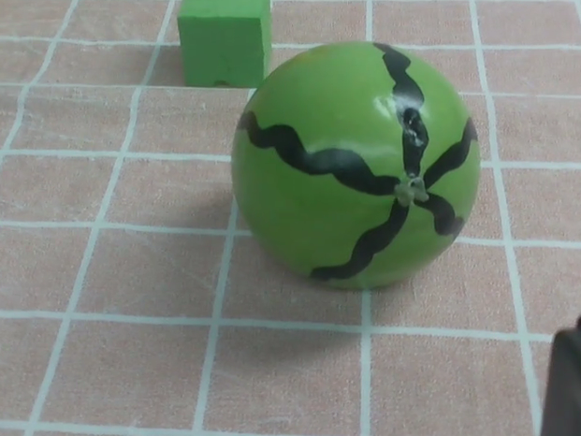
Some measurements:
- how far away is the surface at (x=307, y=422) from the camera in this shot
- 24.5 cm.
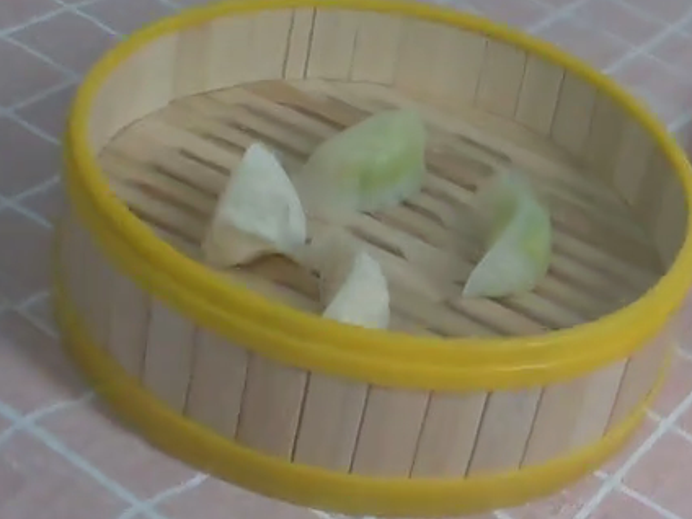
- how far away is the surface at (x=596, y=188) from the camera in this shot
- 56.0 cm.
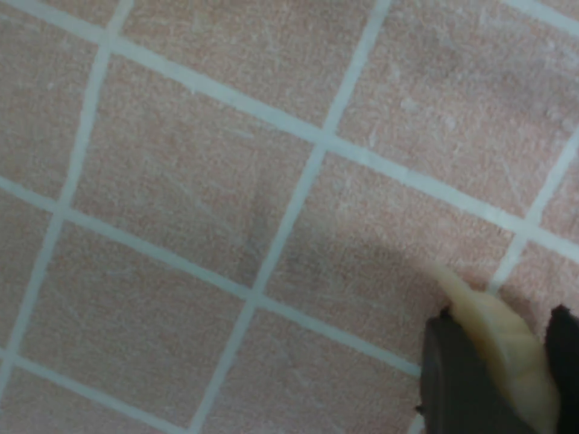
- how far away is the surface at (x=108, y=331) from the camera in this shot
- 13.0 cm.
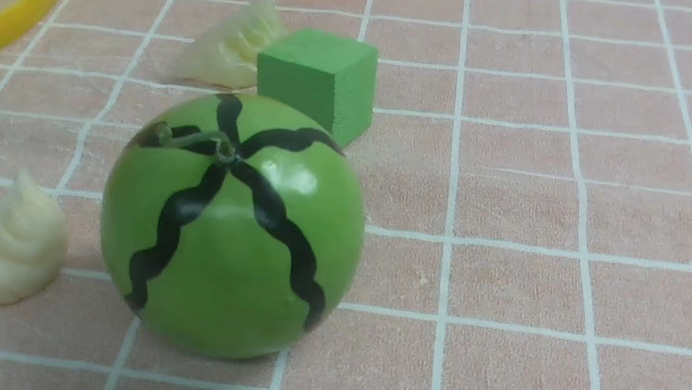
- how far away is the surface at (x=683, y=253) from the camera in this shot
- 32.3 cm.
